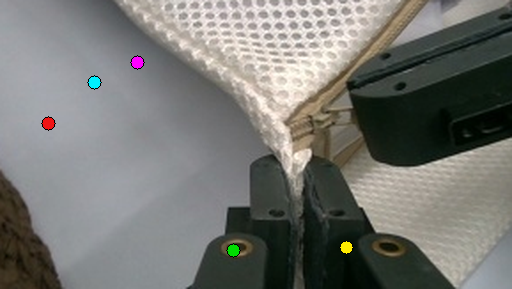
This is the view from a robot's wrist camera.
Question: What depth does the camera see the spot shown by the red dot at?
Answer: ~16.2 cm

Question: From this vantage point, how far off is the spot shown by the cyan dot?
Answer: ~17.9 cm

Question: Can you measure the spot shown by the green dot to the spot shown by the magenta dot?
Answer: ~14.4 cm

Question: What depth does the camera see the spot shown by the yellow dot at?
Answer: ~7.4 cm

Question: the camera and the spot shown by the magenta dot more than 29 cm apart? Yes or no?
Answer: no

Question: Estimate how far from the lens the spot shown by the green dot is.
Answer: ~6.9 cm

